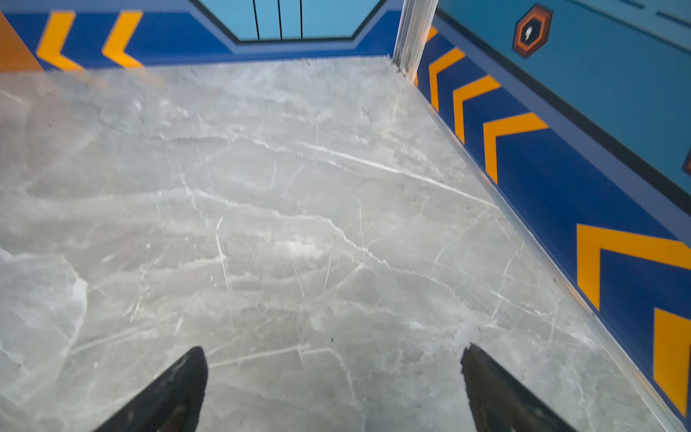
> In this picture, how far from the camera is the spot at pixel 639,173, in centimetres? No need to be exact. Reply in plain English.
In camera coordinates, the spot at pixel 639,173 has a depth of 22 centimetres.
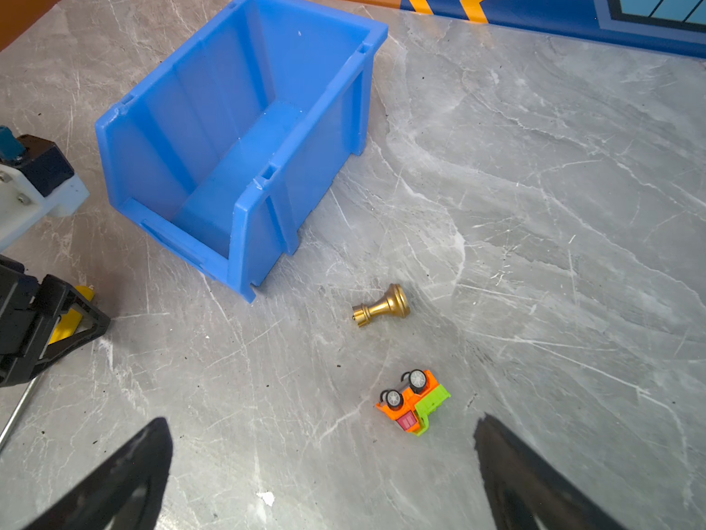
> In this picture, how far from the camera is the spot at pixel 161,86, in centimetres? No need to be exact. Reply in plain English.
In camera coordinates, the spot at pixel 161,86 has a depth of 24 centimetres.
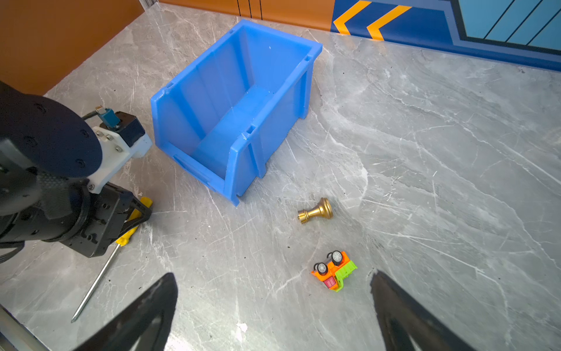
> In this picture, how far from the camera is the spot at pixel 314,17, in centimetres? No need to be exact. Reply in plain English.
In camera coordinates, the spot at pixel 314,17 has a depth of 51 centimetres.
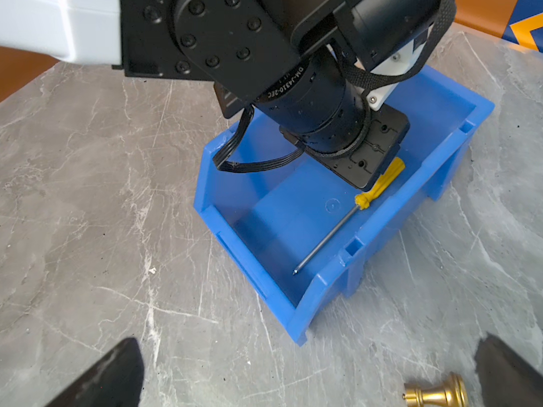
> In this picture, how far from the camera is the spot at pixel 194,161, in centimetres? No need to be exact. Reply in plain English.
In camera coordinates, the spot at pixel 194,161 has a depth of 44 centimetres.
